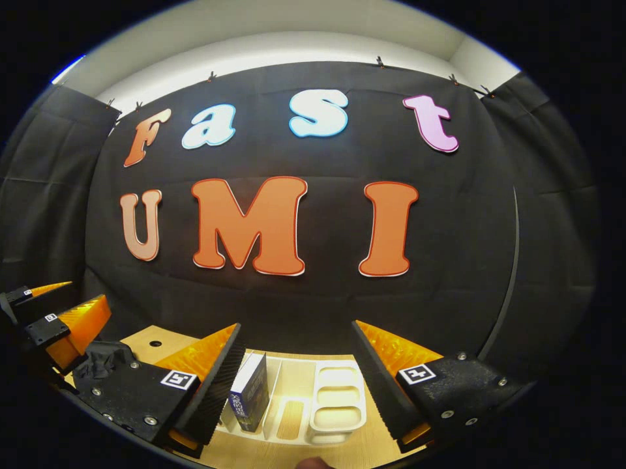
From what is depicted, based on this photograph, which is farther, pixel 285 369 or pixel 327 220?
pixel 327 220

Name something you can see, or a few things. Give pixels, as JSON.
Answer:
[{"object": "schoolbag", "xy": [104, 359]}]

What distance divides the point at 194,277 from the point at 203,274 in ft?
0.145

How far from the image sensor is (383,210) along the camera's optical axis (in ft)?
1.881

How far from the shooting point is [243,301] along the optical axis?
638 millimetres

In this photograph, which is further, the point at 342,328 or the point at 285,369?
the point at 342,328

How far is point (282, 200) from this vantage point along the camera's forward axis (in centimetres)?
58.5

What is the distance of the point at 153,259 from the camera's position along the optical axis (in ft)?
2.124

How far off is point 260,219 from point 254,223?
21 mm

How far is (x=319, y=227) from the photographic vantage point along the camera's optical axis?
23.21 inches

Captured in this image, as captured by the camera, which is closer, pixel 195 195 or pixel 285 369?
pixel 285 369

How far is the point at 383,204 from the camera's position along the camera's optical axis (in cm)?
57.2

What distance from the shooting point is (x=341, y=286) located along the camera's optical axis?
608 millimetres

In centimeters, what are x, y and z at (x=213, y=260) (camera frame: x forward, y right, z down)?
(62.0, -32.0, 9.4)

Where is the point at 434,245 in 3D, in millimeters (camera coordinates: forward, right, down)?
(575, 381, 35)

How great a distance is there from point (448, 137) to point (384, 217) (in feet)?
1.373

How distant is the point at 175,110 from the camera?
611mm

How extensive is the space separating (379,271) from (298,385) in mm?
427
